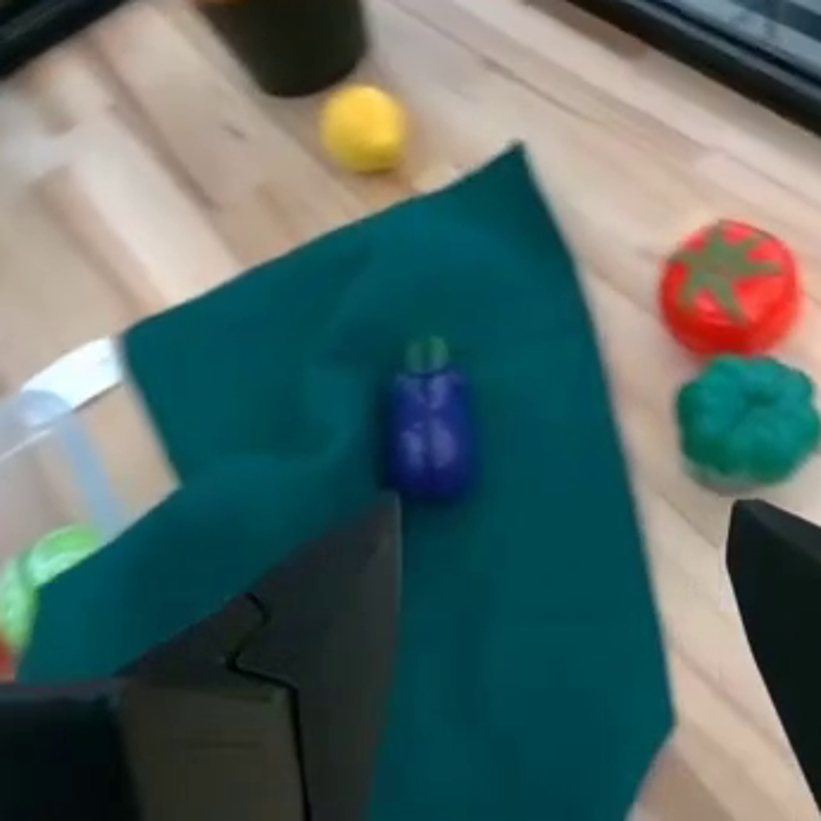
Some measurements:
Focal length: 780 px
Measured horizontally, which is nearer the left border of the photo: the purple eggplant or the red tomato seen at (731, 289)?
The purple eggplant
To centre the red tomato seen at (731, 289), which direction would be counterproductive to pan, right or left?
Left
Turn the image a quarter turn counterclockwise. Which of the purple eggplant or the red tomato seen at (731, 289) would then be further left?
The red tomato
